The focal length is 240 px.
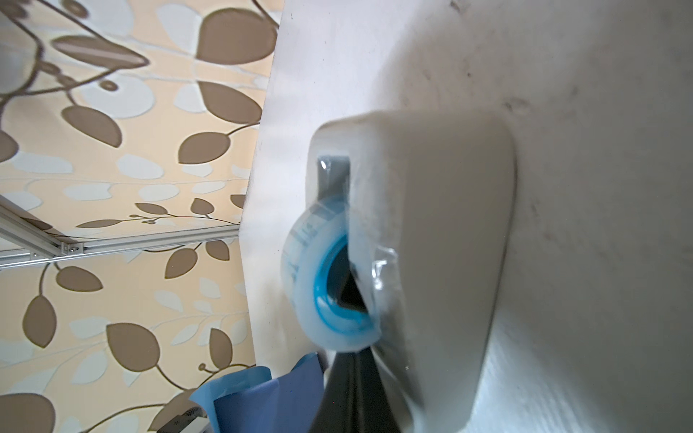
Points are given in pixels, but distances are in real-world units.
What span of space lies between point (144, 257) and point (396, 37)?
35.04 inches

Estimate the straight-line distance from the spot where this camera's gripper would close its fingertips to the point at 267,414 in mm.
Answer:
150

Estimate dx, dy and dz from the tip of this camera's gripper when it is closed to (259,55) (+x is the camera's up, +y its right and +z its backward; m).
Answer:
(0.241, -0.124, -0.223)

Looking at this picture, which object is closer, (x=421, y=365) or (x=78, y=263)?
(x=421, y=365)

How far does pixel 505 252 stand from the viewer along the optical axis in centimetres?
8.0

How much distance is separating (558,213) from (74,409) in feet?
3.095

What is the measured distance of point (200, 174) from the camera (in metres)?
0.513

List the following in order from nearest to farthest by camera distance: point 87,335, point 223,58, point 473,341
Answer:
point 473,341 < point 223,58 < point 87,335

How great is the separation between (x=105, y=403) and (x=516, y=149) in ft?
3.039

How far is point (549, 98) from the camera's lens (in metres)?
0.066

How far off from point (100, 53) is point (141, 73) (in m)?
0.035

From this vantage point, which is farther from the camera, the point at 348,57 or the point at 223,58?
the point at 223,58

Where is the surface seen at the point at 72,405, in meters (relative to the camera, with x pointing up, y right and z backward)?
(-0.413, -0.643, -0.552)

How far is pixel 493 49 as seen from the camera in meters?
0.077

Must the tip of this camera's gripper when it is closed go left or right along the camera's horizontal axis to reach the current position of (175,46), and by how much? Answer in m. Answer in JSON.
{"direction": "left", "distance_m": 0.208}

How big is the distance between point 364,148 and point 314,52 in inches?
6.66

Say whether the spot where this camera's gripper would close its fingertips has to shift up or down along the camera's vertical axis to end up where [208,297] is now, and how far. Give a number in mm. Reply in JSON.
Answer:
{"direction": "down", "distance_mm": 198}

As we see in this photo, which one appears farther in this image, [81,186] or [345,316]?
[81,186]

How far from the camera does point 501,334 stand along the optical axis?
0.083 m

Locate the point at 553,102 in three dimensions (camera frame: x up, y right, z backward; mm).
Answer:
(27, 54, -65)

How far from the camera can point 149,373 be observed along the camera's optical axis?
2.053 feet

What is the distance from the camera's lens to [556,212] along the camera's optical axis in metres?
0.067

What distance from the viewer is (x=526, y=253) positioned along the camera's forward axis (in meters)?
0.074

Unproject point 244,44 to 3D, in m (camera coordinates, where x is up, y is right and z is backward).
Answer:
(0.194, -0.136, -0.300)

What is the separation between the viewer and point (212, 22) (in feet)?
0.886

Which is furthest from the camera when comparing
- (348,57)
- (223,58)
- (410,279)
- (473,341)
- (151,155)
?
(151,155)

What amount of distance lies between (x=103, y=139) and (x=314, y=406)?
18.18 inches
